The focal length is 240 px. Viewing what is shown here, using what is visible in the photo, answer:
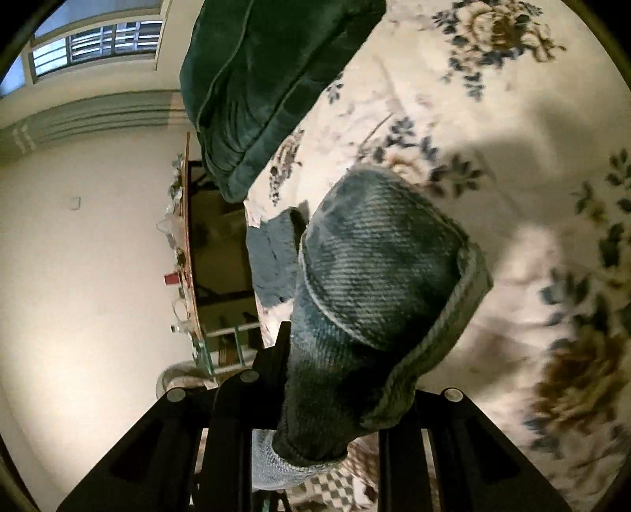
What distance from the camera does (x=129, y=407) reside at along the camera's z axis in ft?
3.982

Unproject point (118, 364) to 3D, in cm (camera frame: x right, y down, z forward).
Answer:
(-142.5, 71.5, 124.0)

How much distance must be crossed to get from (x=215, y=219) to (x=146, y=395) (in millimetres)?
1426

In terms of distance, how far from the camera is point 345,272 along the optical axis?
61mm

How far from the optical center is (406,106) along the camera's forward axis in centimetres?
27.8

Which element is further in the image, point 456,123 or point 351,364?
point 456,123

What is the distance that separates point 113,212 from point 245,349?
1398mm

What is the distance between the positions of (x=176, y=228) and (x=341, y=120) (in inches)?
55.78

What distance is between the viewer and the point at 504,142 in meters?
0.181

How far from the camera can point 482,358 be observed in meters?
0.229

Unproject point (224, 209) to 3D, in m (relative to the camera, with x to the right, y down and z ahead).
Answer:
(-0.611, -0.386, 1.553)

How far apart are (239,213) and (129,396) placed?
1.637 m

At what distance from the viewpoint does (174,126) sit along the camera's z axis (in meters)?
1.479

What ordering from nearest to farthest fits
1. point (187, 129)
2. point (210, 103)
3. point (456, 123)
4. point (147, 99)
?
point (456, 123) → point (210, 103) → point (147, 99) → point (187, 129)

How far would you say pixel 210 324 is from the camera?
4.853ft

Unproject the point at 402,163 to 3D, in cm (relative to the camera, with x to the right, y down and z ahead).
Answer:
(12.5, -14.5, 30.6)

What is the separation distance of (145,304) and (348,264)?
72.40 inches

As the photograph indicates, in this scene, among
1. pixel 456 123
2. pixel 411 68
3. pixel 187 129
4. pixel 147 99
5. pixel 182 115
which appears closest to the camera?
pixel 456 123

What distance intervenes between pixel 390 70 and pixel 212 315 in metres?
1.600

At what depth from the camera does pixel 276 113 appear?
1.655 ft

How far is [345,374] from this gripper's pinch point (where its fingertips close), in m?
0.069

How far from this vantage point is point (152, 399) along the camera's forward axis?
1.328m

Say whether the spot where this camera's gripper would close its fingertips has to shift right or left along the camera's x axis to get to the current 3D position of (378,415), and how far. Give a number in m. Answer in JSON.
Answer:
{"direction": "right", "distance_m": 0.017}

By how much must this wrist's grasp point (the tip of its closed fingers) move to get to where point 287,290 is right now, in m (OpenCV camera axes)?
(-0.060, 0.018, 0.412)

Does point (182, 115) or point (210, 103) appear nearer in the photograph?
point (210, 103)

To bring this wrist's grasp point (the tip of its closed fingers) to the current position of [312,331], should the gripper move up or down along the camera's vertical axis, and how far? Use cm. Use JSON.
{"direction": "up", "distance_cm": 1.9}

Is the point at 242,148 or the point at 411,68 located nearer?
the point at 411,68
